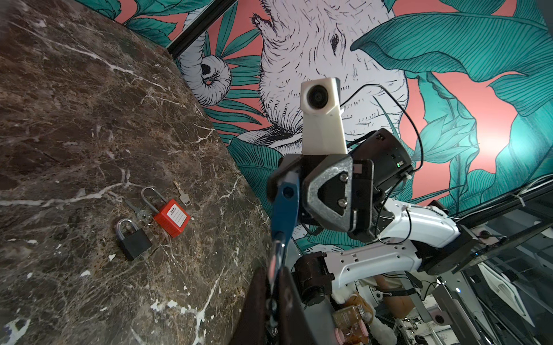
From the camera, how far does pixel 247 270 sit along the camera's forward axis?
44.4 cm

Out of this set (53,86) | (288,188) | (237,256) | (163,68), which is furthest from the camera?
(163,68)

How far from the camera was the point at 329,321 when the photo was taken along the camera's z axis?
69.4 cm

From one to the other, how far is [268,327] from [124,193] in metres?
0.303

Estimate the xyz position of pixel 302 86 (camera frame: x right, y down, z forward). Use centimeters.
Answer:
(3.2, -7.4, 19.2)

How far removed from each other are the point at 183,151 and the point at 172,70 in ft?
1.030

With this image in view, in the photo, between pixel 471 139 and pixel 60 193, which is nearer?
pixel 60 193

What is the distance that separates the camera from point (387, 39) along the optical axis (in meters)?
0.599

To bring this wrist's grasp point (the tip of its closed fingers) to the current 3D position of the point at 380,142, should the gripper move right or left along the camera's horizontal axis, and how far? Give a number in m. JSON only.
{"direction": "right", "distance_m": 0.141}

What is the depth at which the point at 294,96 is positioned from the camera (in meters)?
0.685

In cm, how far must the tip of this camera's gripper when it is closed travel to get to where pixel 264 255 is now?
48.3

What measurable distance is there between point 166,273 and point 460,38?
906 mm

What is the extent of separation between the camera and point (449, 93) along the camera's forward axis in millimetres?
596

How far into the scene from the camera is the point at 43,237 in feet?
0.636

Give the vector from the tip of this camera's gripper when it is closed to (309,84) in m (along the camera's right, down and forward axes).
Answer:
(0.039, -0.126, 0.096)

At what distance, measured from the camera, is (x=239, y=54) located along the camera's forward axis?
0.693 metres

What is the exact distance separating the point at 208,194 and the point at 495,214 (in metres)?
0.897

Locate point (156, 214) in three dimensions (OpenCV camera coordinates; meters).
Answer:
(-0.185, 0.072, 0.315)

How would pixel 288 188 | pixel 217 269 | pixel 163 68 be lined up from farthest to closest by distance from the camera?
pixel 163 68 > pixel 217 269 > pixel 288 188

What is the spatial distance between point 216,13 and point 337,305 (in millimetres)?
1118

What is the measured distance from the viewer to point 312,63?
0.655m

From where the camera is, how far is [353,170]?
198 mm

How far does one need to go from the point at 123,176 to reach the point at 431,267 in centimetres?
58.0

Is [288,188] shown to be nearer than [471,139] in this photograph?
Yes

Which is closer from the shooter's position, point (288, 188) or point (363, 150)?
point (288, 188)

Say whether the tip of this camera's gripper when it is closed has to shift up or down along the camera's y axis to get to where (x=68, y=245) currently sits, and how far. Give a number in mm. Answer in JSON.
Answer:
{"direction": "down", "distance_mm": 28}

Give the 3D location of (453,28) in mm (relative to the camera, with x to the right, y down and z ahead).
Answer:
(532, -376, 562)
